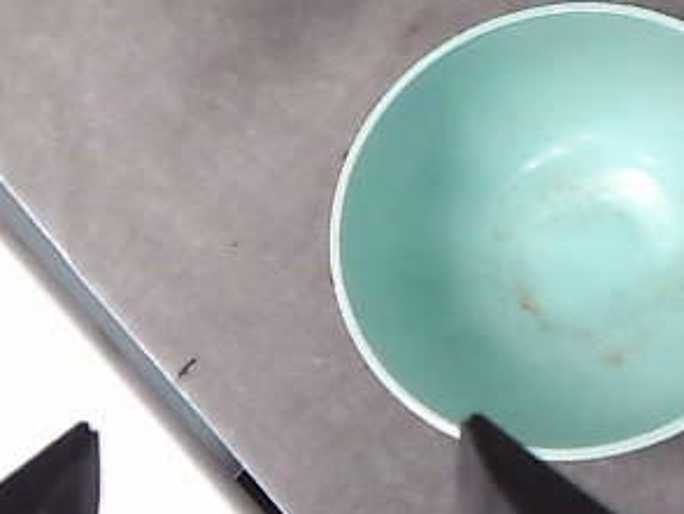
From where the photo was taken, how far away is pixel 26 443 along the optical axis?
37.0 cm

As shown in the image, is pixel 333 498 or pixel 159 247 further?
pixel 159 247

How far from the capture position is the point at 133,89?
39.9cm

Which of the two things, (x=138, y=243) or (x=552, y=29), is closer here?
(x=552, y=29)

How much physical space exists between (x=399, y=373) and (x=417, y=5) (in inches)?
5.67

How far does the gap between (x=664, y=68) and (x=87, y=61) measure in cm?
22.6

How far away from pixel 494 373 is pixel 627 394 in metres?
0.036

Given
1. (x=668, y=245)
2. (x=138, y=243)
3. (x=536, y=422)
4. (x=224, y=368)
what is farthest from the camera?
(x=138, y=243)

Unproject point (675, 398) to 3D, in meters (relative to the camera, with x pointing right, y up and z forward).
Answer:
(0.084, -0.036, 0.274)

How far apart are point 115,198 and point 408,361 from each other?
0.151m

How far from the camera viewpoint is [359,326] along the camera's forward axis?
28.6cm

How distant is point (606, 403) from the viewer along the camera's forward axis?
291mm

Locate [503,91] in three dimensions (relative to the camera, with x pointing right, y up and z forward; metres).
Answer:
(0.048, 0.050, 0.315)

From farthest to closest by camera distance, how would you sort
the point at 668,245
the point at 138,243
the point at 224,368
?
the point at 138,243 > the point at 224,368 > the point at 668,245

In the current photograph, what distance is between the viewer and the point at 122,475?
0.354 meters

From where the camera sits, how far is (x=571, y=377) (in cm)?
30.4

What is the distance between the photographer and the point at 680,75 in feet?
0.952

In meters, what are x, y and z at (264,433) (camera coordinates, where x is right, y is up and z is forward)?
(-0.025, -0.057, 0.343)

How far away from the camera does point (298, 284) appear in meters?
0.352

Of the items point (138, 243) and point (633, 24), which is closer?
point (633, 24)

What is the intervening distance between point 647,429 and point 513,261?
0.254 feet

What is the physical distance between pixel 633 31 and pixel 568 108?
35mm

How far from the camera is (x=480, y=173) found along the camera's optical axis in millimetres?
326
